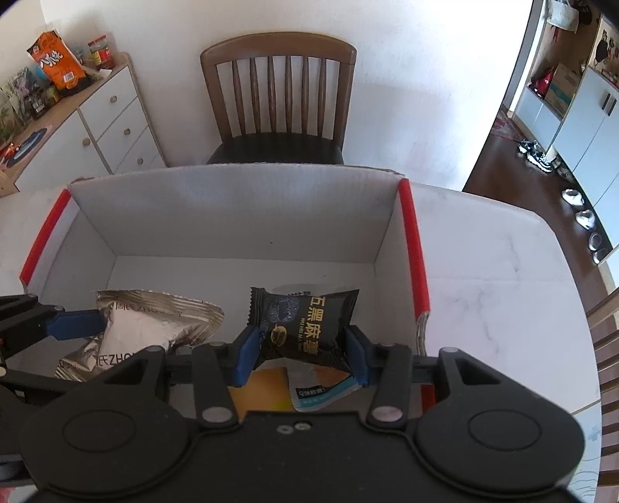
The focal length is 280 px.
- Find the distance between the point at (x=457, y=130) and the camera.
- 34.9 inches
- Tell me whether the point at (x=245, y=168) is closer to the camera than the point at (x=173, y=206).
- yes
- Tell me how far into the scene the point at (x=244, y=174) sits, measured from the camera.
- 7.3 inches
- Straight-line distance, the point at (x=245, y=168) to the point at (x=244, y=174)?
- 0.2 inches
